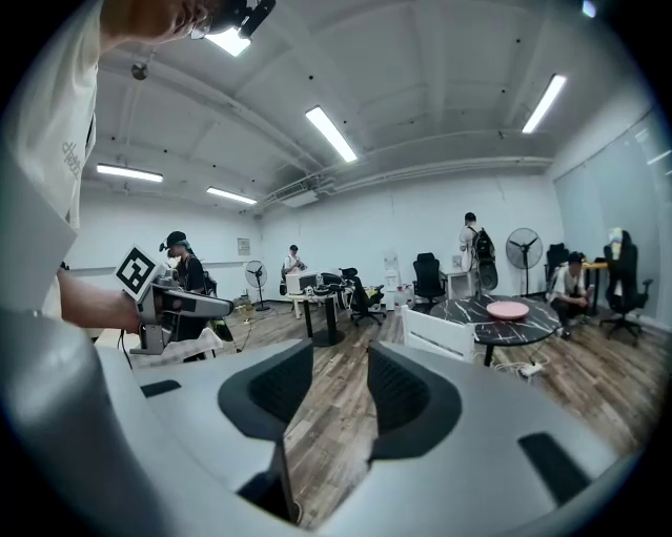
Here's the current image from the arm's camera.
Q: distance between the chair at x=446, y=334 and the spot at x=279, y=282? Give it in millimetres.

approx 4783mm

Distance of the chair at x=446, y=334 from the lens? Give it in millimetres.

The camera is 474mm from the chair at x=446, y=334.

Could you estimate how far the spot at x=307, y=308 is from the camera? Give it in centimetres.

The depth is 224.6cm.

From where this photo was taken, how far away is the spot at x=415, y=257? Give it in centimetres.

The spot at x=415, y=257 sits about 304.3cm away.

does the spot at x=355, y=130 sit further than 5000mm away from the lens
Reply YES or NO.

NO

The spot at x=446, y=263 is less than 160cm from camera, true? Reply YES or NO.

NO

